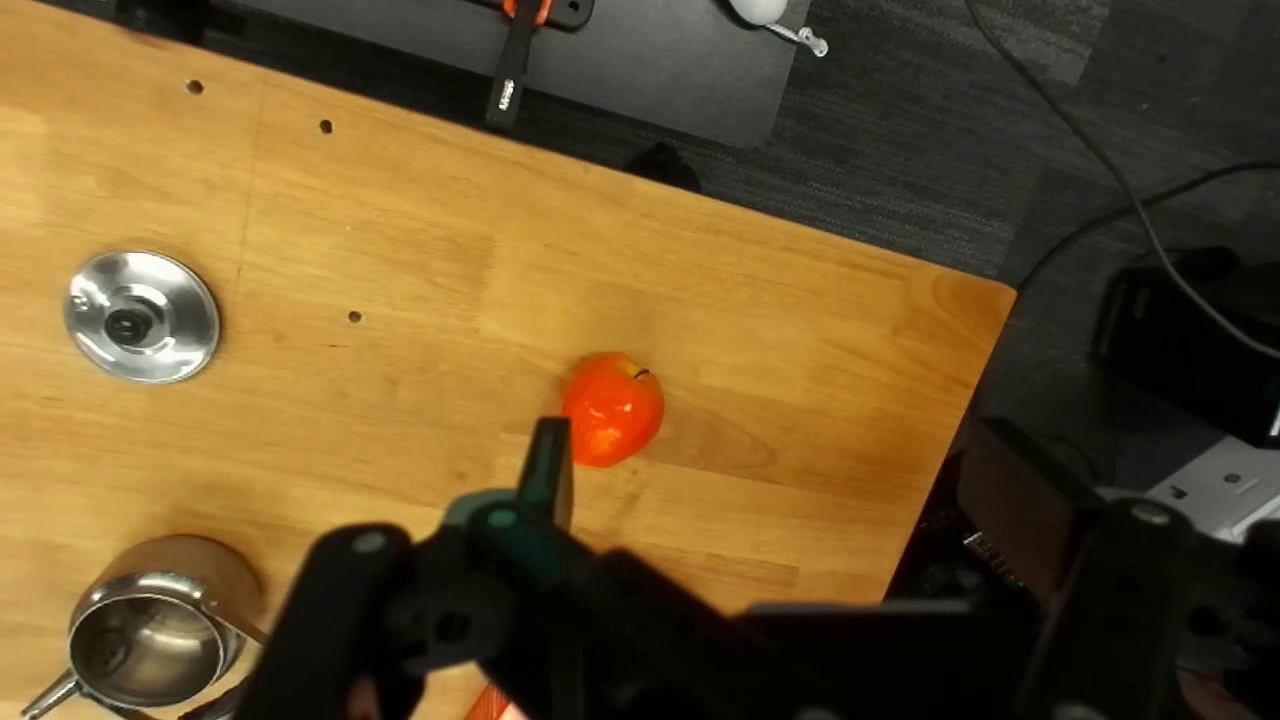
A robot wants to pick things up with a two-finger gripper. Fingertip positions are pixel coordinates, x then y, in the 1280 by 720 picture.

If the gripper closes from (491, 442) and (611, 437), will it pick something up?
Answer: No

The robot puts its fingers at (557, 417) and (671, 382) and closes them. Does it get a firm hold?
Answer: Yes

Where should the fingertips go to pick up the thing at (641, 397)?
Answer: [[566, 425], [673, 386]]

